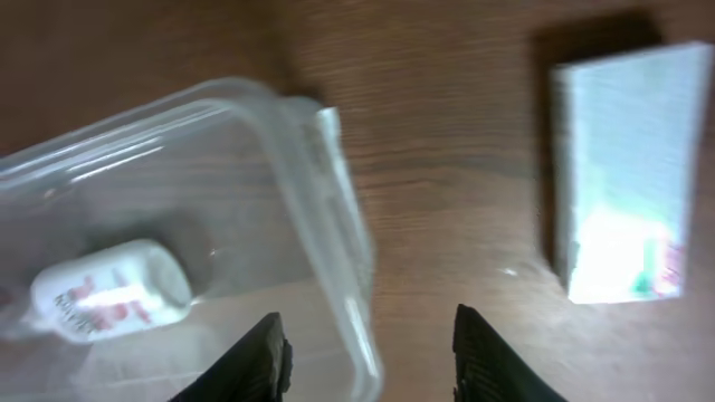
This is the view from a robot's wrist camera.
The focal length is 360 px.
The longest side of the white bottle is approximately 102 mm.
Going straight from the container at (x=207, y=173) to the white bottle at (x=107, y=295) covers 102 mm.
